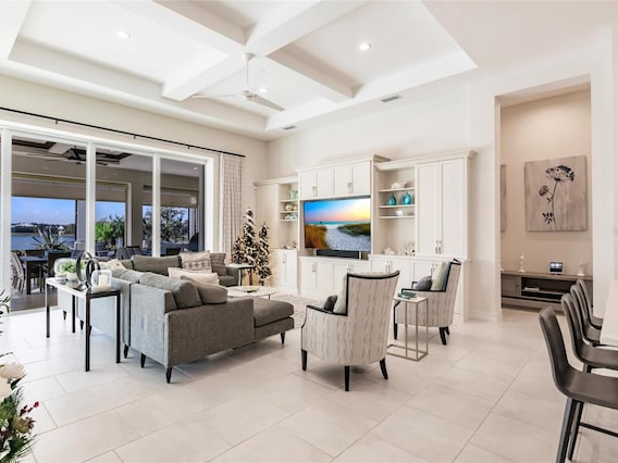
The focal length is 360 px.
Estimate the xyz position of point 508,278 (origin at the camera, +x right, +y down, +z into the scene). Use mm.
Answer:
(3298, 783, 6005)

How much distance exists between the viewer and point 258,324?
3.74 metres

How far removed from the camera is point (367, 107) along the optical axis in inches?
242

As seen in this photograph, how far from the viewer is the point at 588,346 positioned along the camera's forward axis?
2.46 m

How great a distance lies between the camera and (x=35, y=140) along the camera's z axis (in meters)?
5.45

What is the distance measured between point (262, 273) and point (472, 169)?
4399 mm

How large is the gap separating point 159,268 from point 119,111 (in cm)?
272

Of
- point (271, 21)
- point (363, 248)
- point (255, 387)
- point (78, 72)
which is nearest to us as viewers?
point (255, 387)

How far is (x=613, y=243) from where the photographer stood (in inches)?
157

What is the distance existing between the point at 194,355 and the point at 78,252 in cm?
394

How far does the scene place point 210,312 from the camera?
10.7 ft

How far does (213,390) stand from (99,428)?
0.83m

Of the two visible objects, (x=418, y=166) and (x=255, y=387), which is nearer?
(x=255, y=387)

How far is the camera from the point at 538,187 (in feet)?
19.5

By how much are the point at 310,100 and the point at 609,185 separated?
457 cm

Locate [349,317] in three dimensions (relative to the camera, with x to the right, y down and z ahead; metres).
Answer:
(0.33, 0.70, 2.93)

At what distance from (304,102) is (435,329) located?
4.53m

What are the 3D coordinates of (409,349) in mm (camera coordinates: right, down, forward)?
(1069, 1258, 3847)

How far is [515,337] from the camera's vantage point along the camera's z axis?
4.34 meters

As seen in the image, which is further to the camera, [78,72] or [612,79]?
[78,72]

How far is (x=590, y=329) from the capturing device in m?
2.85

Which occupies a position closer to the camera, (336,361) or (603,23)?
(336,361)

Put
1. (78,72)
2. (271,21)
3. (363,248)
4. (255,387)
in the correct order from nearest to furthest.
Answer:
1. (255,387)
2. (271,21)
3. (78,72)
4. (363,248)
